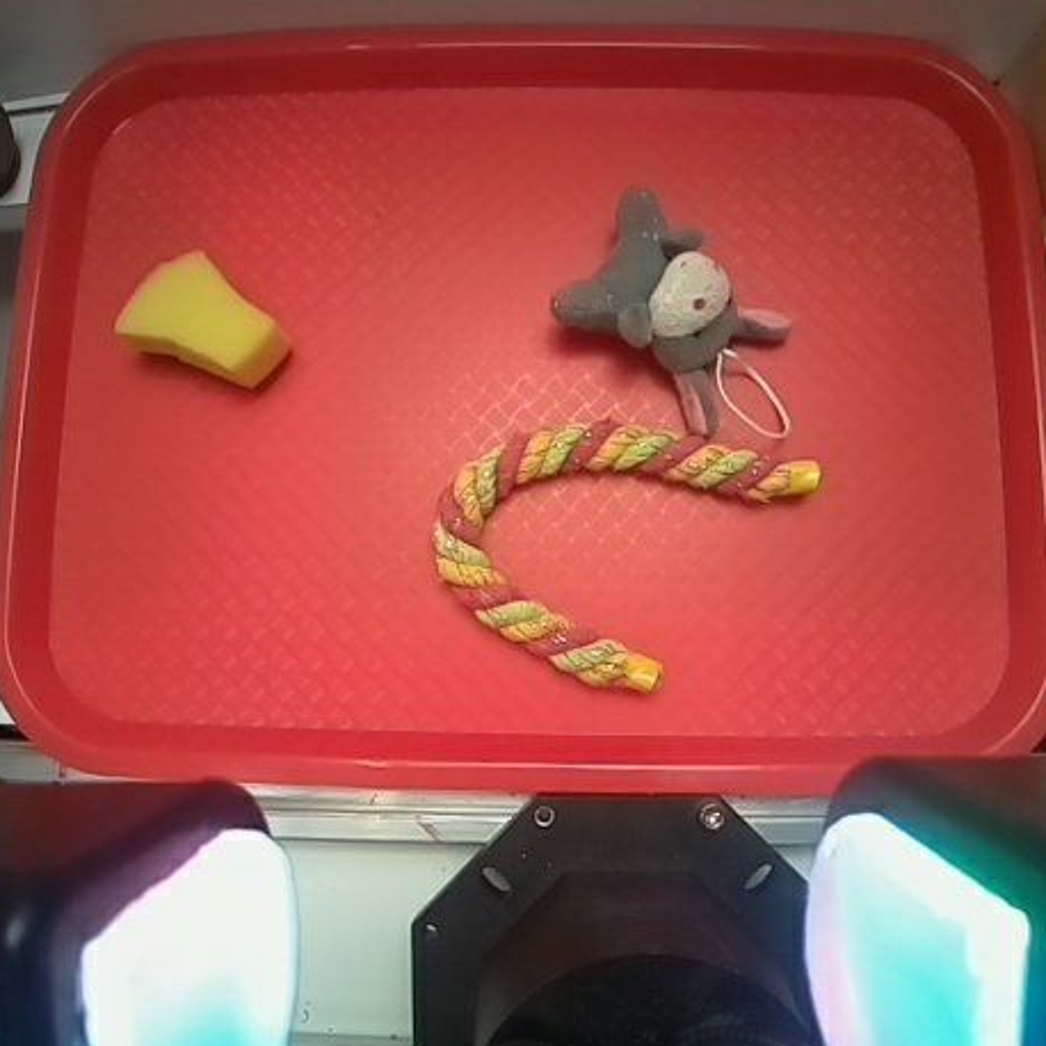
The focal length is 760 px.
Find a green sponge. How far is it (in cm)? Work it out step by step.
Location: (202, 323)
Edge pixels: (143, 278), (257, 384)
Apparent span = √((257 − 143)² + (384 − 278)²) = 156 px
True span ≈ 6.2 cm
Distance from the camera = focal length × true span / apparent span = 760 × 6.2 / 156 = 30.2 cm
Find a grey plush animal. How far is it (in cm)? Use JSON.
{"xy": [658, 302], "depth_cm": 27.5}
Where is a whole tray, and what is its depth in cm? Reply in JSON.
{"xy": [533, 697], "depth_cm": 29.3}
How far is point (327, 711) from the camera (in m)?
0.29
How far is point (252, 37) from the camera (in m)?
0.31
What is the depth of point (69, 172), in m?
0.31
